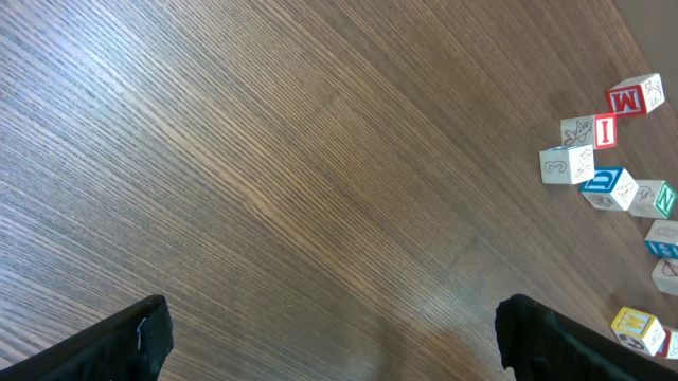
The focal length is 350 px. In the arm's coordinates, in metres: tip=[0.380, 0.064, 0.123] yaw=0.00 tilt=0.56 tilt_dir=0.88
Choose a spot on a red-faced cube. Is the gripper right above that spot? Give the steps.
Red-faced cube: pixel (637, 95)
Where the gripper would land: (260, 236)
Error right in the picture ≈ 0.347 m
Error up in the picture ≈ 0.119 m
Picture right, in the arm's axes = (cos(yaw), sin(yaw)) = (cos(0.00), sin(0.00)) = (1.000, 0.000)
Picture up, in the arm's axes = (-sin(yaw), cos(yaw)) = (0.000, 1.000)
Move = error right * picture right + error up * picture up = 0.347 * (1.000, 0.000) + 0.119 * (0.000, 1.000) = (0.347, 0.119) m
Goal = tip + move = (0.380, 0.064) + (0.347, 0.119) = (0.727, 0.183) m
Length of the move = sqrt(0.347^2 + 0.119^2) = 0.367 m
Lined up (within 0.02 m)? 0.367 >= 0.02, so no
